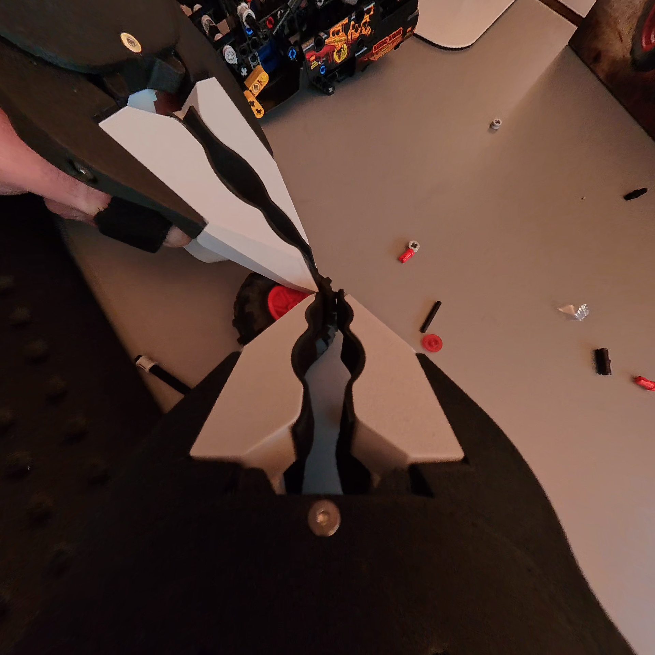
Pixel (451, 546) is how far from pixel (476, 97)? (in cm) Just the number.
32.3
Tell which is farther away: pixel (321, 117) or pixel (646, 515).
pixel (321, 117)
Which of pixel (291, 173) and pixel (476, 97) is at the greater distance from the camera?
pixel (476, 97)
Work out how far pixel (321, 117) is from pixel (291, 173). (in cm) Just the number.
6.2
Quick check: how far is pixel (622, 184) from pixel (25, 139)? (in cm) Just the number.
35.6
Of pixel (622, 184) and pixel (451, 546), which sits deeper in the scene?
pixel (622, 184)
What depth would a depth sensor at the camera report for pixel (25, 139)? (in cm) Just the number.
8.2
